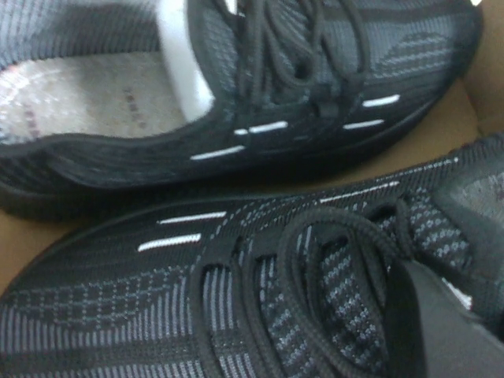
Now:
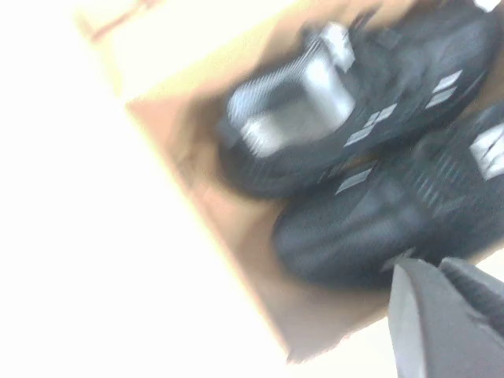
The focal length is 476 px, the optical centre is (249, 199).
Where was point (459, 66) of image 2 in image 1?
[406, 78]
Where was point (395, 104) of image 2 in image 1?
[294, 113]
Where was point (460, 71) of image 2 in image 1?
[405, 86]
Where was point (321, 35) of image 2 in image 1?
out of view
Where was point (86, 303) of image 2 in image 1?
out of view
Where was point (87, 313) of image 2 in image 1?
out of view
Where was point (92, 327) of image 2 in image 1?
out of view
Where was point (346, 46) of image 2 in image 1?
out of view
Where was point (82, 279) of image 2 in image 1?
out of view
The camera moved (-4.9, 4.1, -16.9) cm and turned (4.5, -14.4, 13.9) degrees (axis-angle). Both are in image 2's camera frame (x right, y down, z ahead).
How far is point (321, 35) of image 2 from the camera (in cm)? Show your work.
Same point in image 1: out of view, so can't triangulate
Depth by eye ≈ 32.7 cm
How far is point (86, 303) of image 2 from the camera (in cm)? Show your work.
Same point in image 1: out of view, so can't triangulate
Depth by eye ≈ 40.8 cm
